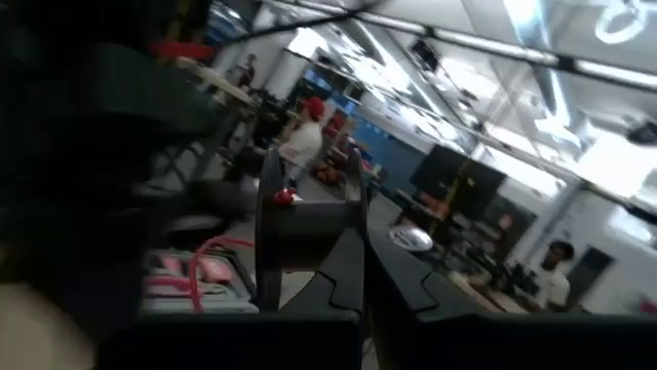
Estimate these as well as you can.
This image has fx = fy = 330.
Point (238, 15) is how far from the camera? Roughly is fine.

~4.7m

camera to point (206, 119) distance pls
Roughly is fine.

~0.2m

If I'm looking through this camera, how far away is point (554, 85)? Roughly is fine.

~3.5m

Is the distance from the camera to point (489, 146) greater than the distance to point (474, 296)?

Yes

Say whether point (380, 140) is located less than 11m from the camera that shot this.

Yes

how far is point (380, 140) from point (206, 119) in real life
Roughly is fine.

~5.0m

